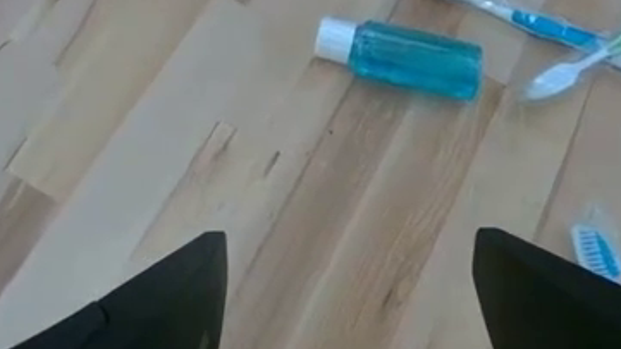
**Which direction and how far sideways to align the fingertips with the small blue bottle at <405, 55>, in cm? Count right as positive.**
+4.2

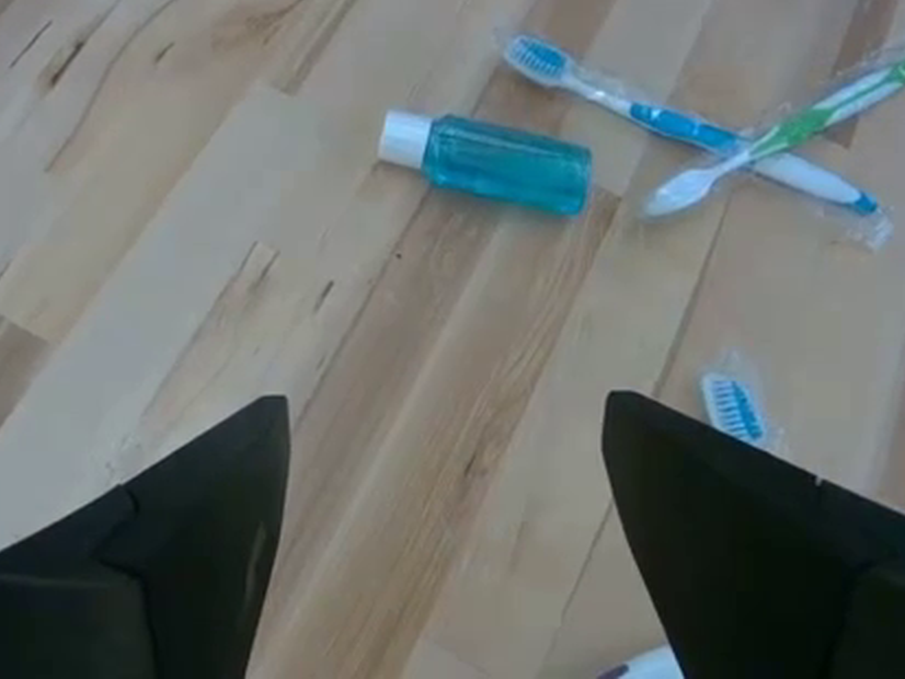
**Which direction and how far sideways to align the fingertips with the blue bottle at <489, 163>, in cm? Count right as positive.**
+3.1

